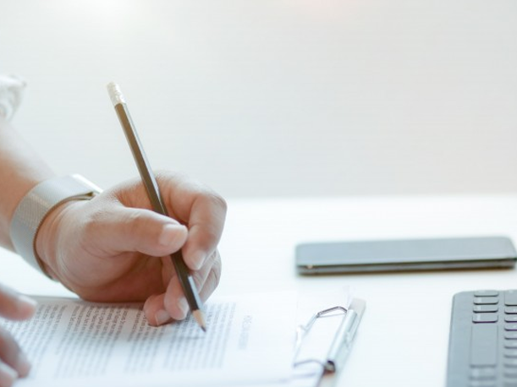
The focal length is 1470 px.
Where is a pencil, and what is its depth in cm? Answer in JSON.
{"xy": [155, 198], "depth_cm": 92.5}
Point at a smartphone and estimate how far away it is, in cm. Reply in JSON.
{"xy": [405, 254], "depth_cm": 106.0}
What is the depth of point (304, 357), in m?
0.84
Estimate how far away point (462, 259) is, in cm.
104.0
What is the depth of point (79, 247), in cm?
92.6
